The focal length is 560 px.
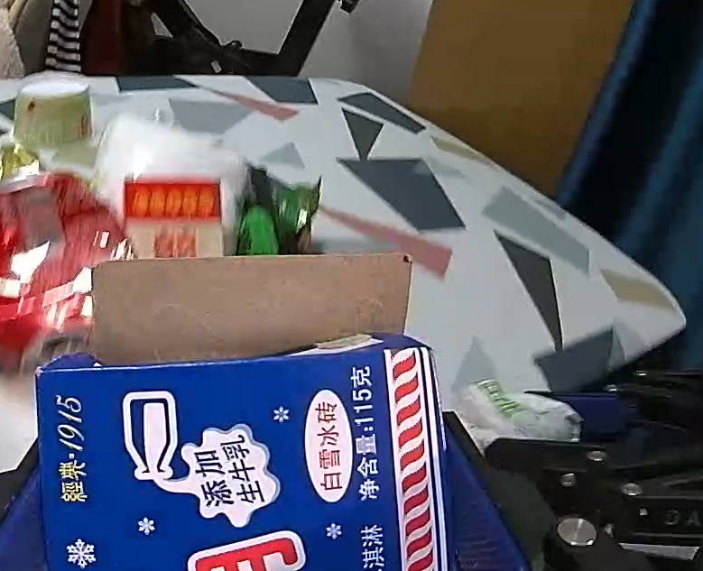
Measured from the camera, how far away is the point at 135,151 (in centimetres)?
32.4

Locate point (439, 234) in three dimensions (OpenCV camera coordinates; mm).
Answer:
(81, -46, 499)

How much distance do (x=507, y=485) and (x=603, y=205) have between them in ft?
2.72

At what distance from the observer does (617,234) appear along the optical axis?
787 millimetres

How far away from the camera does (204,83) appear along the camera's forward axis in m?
0.68

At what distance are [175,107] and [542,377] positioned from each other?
480 mm

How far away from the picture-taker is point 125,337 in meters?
0.12

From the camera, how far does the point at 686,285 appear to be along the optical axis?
57.8cm

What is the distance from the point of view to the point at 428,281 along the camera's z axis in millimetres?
432

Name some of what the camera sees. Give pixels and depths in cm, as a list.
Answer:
- blue ice-cream box [254, 539]: 9.5 cm

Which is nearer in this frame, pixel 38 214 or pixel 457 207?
pixel 38 214

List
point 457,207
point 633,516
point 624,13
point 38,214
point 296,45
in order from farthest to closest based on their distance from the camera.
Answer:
point 296,45, point 624,13, point 457,207, point 38,214, point 633,516

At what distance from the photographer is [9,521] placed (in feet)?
0.24

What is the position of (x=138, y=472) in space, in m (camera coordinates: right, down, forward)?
(-0.038, 0.035, 0.093)

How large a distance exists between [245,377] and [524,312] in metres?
0.37

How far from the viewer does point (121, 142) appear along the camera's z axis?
329 mm

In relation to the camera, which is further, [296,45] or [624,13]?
[296,45]

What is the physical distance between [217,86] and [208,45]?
15.74 inches
